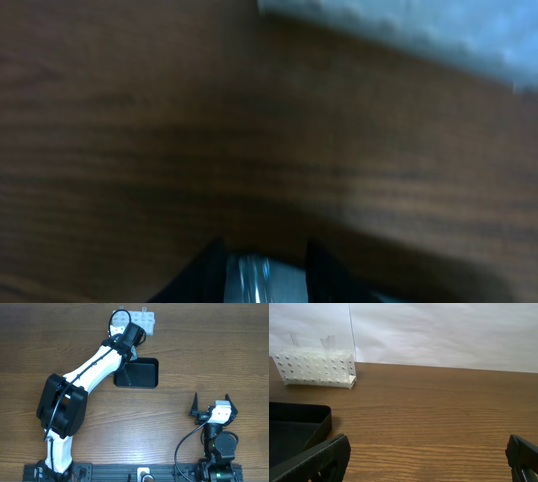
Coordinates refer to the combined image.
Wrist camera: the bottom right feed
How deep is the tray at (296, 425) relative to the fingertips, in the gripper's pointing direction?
The tray at (296, 425): 18.1 centimetres.
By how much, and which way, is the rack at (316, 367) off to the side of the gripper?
Roughly 29.3 centimetres left.
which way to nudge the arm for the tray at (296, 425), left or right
Left, as far as I can tell.
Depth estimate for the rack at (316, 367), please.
41.8 centimetres.
